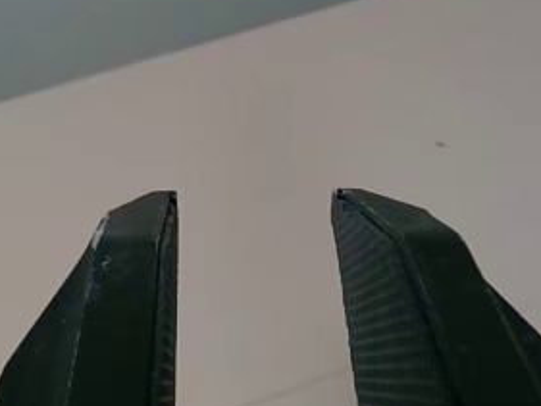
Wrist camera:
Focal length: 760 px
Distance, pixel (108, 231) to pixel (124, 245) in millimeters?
4mm
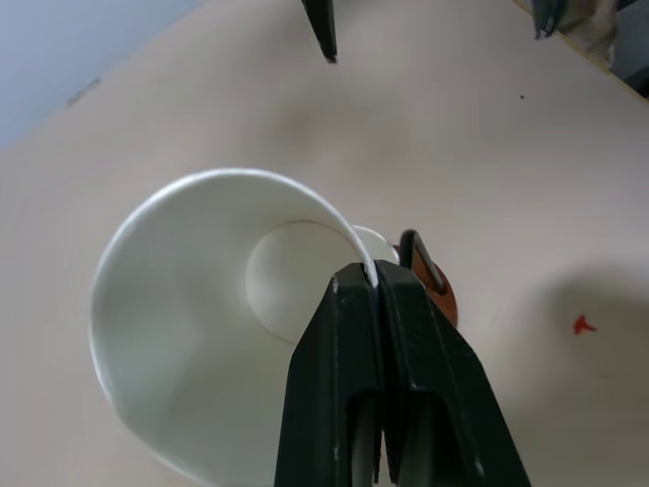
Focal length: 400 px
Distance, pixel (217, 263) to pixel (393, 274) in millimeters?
75mm
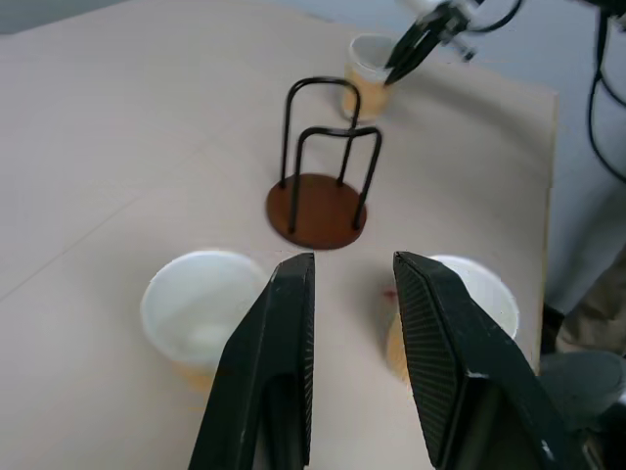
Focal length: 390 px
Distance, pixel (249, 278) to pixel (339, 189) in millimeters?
195mm
